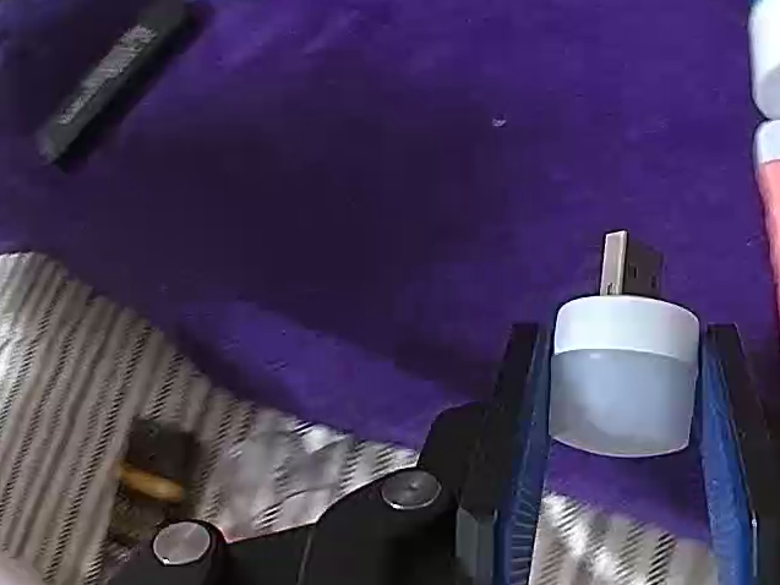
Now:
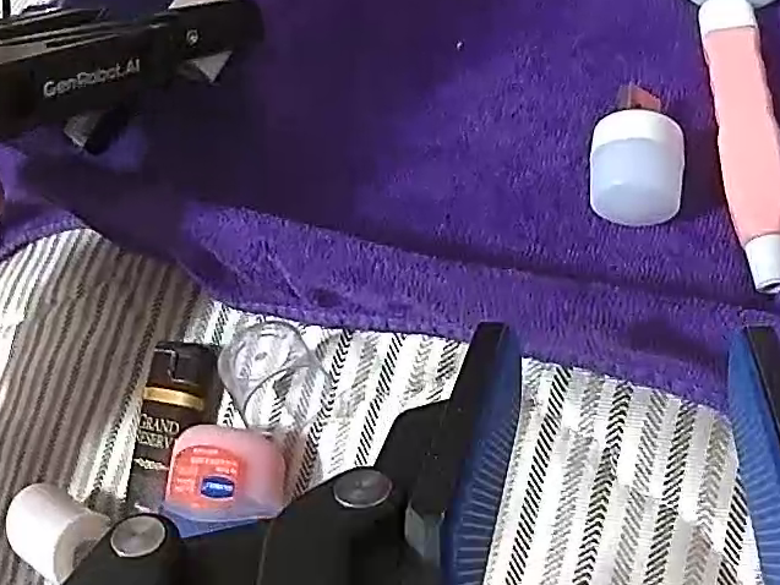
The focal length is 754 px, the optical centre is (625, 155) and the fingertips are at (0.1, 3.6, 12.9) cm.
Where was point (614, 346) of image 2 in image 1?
[655, 503]
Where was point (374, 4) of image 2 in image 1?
[401, 52]
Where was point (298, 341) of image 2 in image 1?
[296, 444]
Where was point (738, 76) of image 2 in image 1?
out of view
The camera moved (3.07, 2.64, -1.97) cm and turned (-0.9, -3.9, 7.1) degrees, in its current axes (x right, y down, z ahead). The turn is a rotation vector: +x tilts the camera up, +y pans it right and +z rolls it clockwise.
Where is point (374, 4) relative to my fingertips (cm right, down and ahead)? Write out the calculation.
Same point in image 1: (401, 52)
Lens distortion: too large to triangulate
Estimated depth ≈ 25.8 cm
Right of the camera ≈ -9.1 cm
Down from the camera ≈ -5.5 cm
Offset = (right, down, depth) − fingertips = (-9.1, -5.5, 25.8) − (0.1, 3.6, 12.9) = (-9.2, -9.1, 12.9) cm
Would closing now pinch that exact spot? no
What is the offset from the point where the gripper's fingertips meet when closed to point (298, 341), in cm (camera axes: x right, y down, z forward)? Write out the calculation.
Same point in image 1: (296, 444)
Lens distortion: too large to triangulate
Estimated depth ≈ 19.6 cm
Right of the camera ≈ -9.3 cm
Down from the camera ≈ 5.3 cm
Offset = (right, down, depth) − fingertips = (-9.3, 5.3, 19.6) − (0.1, 3.6, 12.9) = (-9.4, 1.7, 6.7) cm
Would closing now pinch that exact spot? no
